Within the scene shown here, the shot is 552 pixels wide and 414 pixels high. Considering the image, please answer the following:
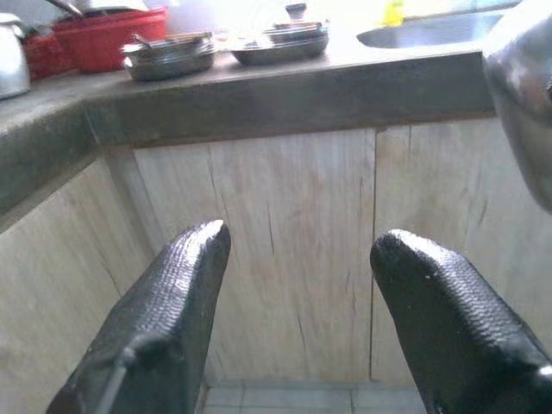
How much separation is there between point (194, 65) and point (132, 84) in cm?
11.1

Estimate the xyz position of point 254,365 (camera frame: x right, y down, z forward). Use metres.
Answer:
(-0.061, 0.399, 0.877)

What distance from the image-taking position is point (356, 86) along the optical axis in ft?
1.553

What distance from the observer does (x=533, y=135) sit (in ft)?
0.625

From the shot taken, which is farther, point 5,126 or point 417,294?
point 5,126

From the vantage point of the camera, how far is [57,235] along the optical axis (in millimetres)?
457

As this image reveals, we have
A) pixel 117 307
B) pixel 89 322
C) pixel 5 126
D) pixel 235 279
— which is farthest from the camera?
pixel 235 279

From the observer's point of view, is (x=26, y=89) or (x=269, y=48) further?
(x=26, y=89)

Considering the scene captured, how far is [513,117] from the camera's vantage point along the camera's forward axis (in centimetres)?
19.4

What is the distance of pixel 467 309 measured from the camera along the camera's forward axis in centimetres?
6.3

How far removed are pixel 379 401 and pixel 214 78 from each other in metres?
0.818

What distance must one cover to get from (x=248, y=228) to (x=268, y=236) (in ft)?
0.129

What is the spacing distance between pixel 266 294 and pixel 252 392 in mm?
352

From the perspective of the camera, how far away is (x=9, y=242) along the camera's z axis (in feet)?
1.277

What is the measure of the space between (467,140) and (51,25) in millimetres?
831

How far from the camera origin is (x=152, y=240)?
66.6cm

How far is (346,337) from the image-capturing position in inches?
31.05

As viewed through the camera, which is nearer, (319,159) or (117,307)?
(117,307)

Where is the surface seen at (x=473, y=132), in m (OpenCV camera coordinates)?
(0.284, -0.108, 0.508)

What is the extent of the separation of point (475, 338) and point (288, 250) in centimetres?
60.5

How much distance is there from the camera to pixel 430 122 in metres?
0.502

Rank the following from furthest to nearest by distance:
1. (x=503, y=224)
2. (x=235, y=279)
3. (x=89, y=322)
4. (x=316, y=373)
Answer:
(x=316, y=373) → (x=235, y=279) → (x=503, y=224) → (x=89, y=322)

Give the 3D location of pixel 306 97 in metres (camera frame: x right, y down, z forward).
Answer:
(0.038, -0.152, 0.486)
